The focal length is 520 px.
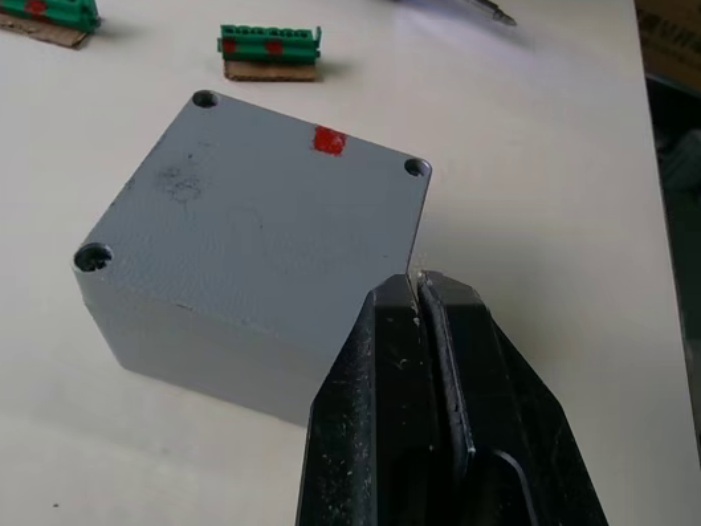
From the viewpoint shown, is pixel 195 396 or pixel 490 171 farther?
pixel 490 171

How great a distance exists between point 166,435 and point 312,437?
11.4cm

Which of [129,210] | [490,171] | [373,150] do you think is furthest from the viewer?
[490,171]

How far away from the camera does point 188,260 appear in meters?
0.13

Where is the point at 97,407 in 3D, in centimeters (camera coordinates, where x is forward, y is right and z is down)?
(15.9, -7.7, 4.4)

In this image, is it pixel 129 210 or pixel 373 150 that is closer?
pixel 129 210

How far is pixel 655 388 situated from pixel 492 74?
18.2 centimetres

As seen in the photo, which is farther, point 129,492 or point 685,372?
point 685,372

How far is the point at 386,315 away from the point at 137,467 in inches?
4.52

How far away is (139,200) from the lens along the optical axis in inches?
5.27

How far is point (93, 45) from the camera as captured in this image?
0.24 m

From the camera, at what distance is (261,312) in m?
0.12

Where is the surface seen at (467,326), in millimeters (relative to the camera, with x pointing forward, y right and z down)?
(72, 16, 9)

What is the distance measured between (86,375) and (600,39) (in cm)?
35.0

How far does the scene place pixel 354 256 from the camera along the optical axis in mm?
135

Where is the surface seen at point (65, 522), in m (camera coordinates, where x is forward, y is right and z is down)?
(0.142, -0.077, 0.070)

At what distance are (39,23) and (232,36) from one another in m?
0.09

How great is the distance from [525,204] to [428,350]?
0.18 meters

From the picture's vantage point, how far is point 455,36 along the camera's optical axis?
0.988 feet

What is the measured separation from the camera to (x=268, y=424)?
0.17 m

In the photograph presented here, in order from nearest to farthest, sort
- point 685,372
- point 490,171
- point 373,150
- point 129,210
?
1. point 129,210
2. point 373,150
3. point 685,372
4. point 490,171

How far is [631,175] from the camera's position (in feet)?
0.87

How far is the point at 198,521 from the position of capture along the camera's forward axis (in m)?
0.15
